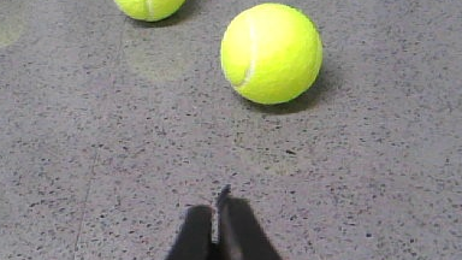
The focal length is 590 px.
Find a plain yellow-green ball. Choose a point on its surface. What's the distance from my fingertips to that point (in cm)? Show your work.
Where the fingertips would meet: at (223, 247), depth ≈ 11.7 cm
Plain yellow-green ball: at (272, 43), depth ≈ 36.7 cm
Forward = object depth − fingertip depth = 36.7 − 11.7 = 25.0 cm
Right of the fingertips ≈ 3.7 cm
Down from the fingertips ≈ -5.7 cm
Total distance = √(forward² + right² + down²) = √(25.0² + 3.7² + (-5.7)²) = 25.9 cm
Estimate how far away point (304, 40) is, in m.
0.373
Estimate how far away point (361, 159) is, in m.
0.349
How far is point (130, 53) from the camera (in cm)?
47.5
